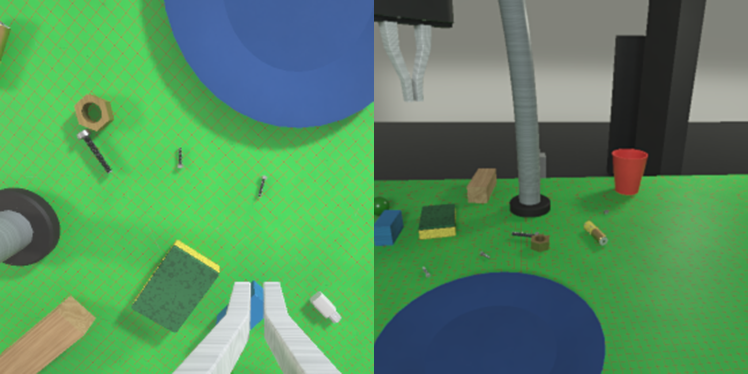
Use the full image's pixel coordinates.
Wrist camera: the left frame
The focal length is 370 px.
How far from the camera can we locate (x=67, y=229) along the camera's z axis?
0.473m

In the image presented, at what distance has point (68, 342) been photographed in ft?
1.502

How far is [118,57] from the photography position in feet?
1.403

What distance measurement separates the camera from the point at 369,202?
0.412 meters

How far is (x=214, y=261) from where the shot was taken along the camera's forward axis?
45.4cm

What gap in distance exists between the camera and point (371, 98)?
0.375 m
